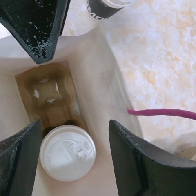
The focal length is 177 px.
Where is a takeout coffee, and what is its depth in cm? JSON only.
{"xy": [67, 153], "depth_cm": 27.6}
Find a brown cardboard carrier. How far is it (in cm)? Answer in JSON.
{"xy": [47, 96], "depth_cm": 38.6}
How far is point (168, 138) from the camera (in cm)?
48.8
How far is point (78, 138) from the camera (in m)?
0.275
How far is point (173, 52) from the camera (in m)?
0.482
